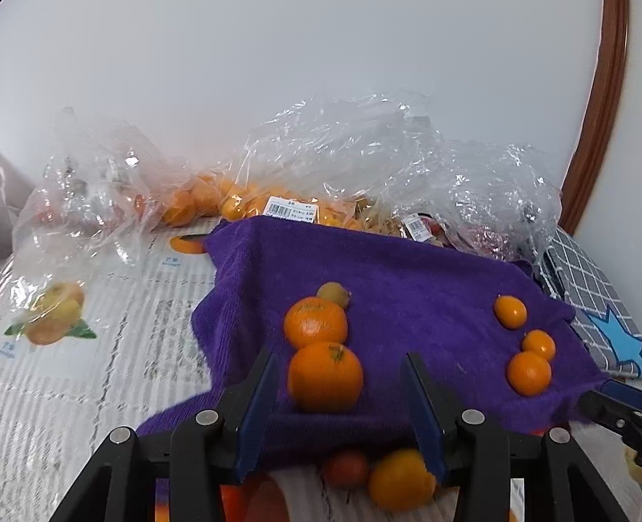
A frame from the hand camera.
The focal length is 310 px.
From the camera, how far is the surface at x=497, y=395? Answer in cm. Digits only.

19.0

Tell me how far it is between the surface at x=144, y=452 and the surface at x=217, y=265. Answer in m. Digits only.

0.206

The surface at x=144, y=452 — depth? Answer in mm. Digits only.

60

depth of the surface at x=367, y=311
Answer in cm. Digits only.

24.8

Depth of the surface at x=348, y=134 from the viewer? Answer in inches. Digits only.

14.6

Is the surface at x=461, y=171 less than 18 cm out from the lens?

no

